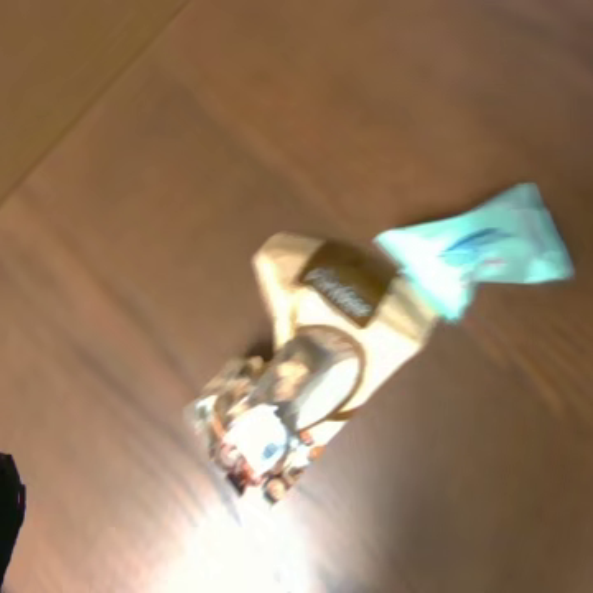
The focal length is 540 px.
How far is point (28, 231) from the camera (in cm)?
53.4
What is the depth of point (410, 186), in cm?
46.2
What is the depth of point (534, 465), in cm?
41.1
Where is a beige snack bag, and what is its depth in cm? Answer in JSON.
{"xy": [356, 320], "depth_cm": 41.6}
